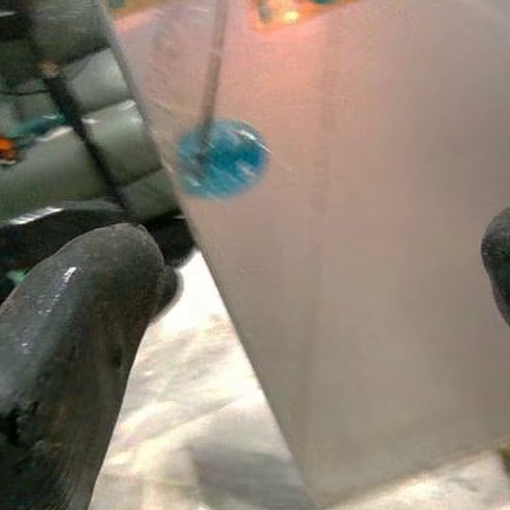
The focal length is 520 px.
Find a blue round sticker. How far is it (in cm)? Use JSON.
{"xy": [223, 156], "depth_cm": 43.7}
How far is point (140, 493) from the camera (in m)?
1.03
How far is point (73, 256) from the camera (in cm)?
7.6
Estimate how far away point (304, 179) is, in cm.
45.7
